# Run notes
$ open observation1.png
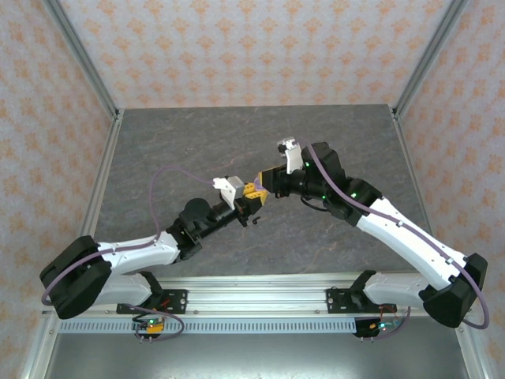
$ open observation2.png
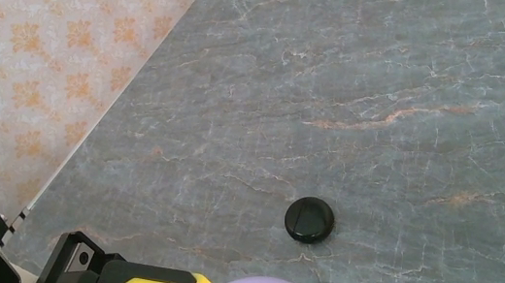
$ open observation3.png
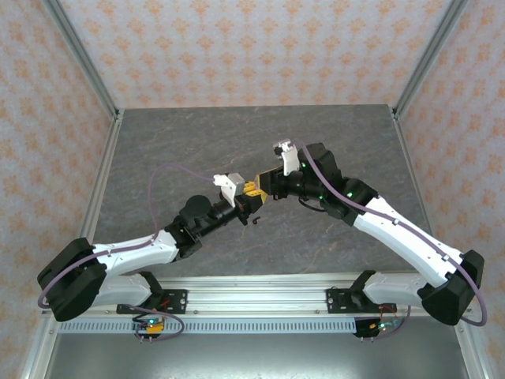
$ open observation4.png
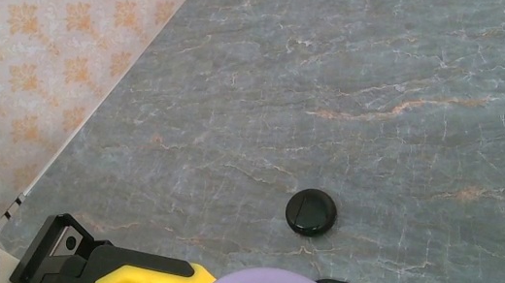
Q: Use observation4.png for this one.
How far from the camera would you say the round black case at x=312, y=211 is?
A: around 36.9 centimetres
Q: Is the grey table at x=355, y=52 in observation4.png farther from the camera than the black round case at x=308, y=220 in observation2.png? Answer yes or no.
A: yes
